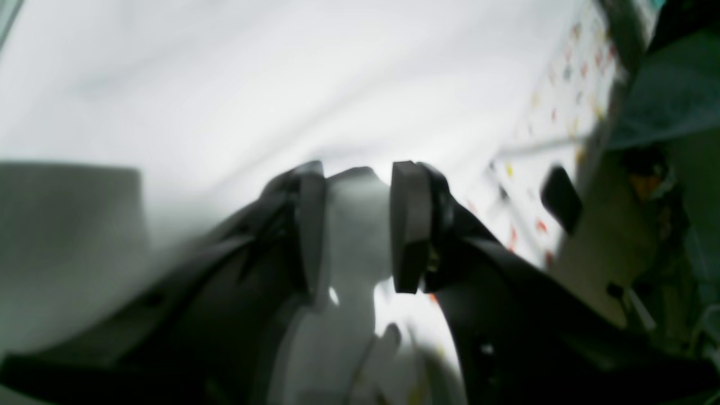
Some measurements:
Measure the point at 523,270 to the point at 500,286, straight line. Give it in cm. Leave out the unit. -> 0.6
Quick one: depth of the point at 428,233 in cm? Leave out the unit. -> 8.4
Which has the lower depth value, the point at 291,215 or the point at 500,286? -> point at 500,286
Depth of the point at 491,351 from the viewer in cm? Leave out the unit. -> 6.9
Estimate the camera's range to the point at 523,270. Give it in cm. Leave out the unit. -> 6.7
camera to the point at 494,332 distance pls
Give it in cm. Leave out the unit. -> 6.8
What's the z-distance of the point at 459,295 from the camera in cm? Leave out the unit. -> 8.2
